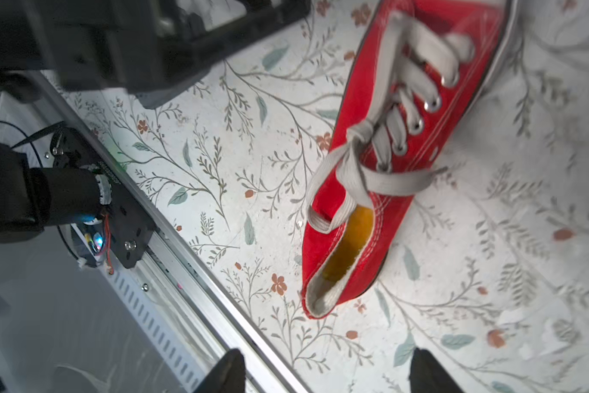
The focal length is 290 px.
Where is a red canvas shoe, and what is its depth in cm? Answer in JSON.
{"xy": [430, 54], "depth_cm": 15.0}
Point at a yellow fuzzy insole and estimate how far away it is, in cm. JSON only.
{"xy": [358, 225], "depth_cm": 18.0}
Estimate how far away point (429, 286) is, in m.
0.22
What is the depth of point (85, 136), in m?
0.39
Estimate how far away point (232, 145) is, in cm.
29.0
